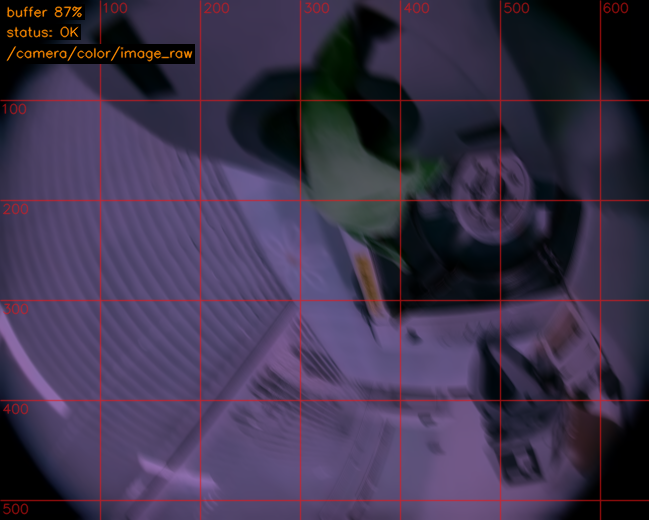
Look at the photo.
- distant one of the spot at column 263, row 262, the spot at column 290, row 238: The spot at column 263, row 262
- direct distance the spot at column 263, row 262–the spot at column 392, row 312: 28.7 cm
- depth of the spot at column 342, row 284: 28.1 cm
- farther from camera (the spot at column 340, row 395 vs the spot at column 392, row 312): The spot at column 340, row 395
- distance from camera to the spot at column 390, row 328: 17.3 cm
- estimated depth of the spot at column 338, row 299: 30.7 cm
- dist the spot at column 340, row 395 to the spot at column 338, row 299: 59.9 cm
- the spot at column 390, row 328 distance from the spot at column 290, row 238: 21.5 cm
